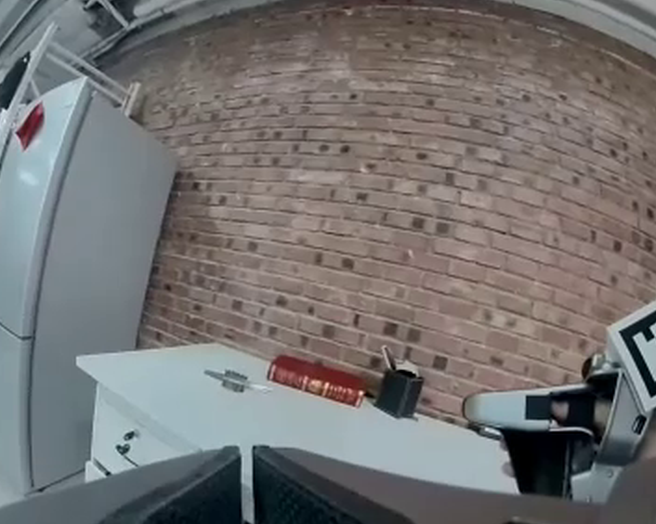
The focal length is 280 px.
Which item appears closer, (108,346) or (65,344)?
(65,344)

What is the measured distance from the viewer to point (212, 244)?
1.073m

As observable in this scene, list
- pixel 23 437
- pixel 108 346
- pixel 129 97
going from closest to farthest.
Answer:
1. pixel 23 437
2. pixel 108 346
3. pixel 129 97

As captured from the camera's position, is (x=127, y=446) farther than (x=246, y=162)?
No

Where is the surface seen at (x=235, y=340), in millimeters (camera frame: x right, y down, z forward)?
(-339, 294, 979)

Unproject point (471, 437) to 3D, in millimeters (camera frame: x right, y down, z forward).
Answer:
(438, 469, 710)

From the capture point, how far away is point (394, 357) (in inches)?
34.66

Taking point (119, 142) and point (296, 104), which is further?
point (296, 104)

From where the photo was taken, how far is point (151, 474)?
5.8 centimetres

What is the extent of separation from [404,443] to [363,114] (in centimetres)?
106.7

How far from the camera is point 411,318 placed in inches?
35.42

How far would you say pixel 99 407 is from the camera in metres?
0.433

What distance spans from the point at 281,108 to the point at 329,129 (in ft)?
0.792

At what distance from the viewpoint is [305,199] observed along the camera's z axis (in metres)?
1.037

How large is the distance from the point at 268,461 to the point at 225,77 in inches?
62.50

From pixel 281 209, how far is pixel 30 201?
2.802ft

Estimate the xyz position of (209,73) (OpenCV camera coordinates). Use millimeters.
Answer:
(-540, -1008, 1272)

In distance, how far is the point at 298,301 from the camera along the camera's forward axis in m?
0.970

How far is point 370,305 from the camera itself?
3.044 feet

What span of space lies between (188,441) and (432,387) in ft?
2.477

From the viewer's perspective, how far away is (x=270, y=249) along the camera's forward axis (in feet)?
3.360

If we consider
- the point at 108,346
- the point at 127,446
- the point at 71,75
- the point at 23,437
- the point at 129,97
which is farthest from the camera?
the point at 129,97

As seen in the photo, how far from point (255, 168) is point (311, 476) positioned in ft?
3.793
